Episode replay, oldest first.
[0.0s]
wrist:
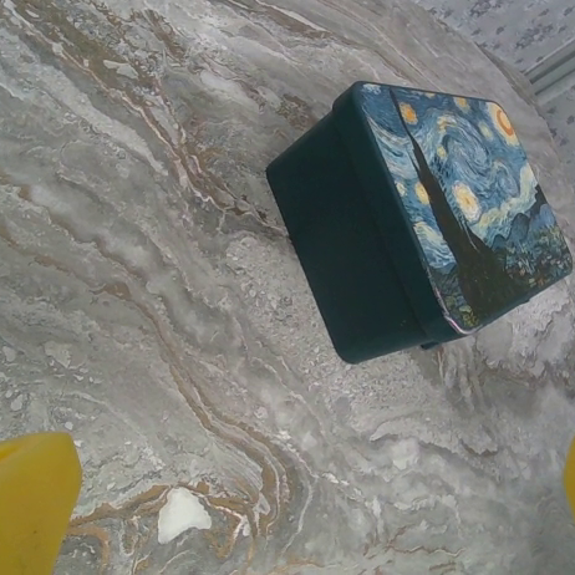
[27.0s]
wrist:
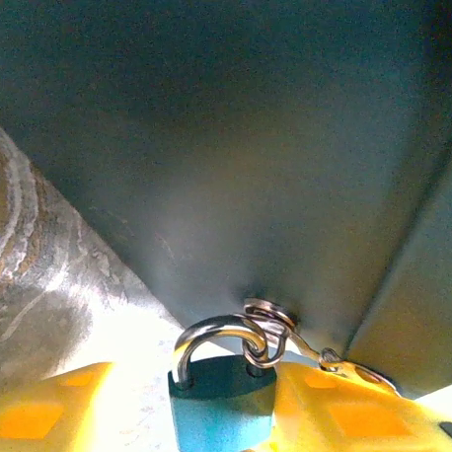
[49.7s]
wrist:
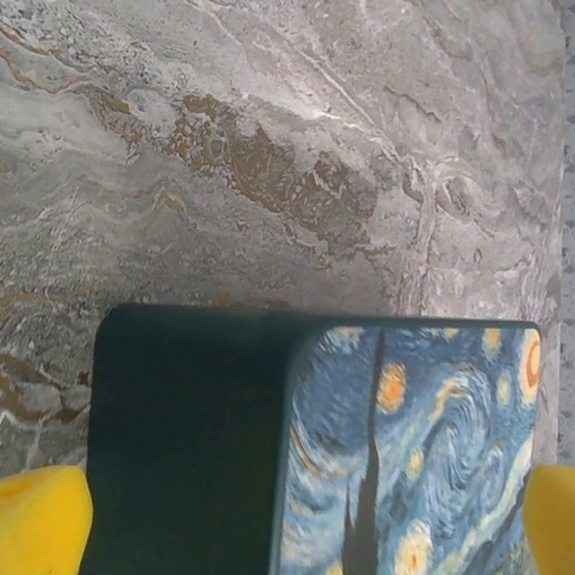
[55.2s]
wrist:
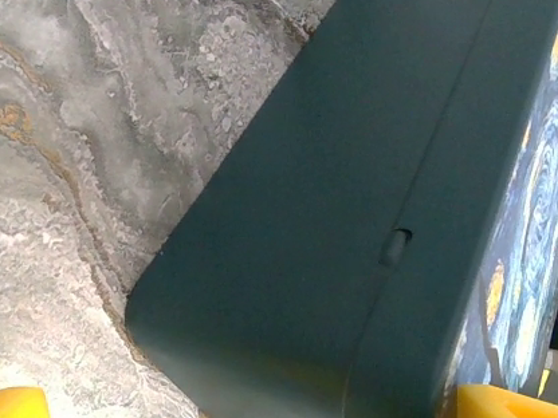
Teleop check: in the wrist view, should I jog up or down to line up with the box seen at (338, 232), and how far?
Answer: 0.023 m up
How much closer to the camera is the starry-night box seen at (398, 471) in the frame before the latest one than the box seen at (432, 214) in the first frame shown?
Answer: 0.097 m
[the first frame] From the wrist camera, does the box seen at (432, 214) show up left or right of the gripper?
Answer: right
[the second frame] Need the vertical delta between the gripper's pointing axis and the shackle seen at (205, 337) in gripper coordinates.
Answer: 0.012 m up
